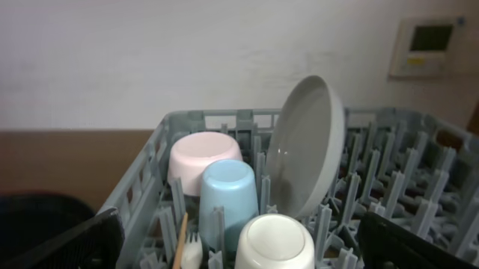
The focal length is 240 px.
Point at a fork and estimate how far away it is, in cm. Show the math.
Position in the image: (191, 257)
Edges: (183, 250), (202, 250)
Size in pixels = 202 - 183 = 19 px
True size ~ 2.0 cm
Distance from the camera = focal length * true size / size in pixels = 240 * 2.0 / 19 = 25.3 cm
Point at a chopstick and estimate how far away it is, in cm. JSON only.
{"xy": [178, 249], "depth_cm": 25.4}
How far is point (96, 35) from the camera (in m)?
0.557
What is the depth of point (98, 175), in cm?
45.3
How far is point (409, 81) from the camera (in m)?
0.574
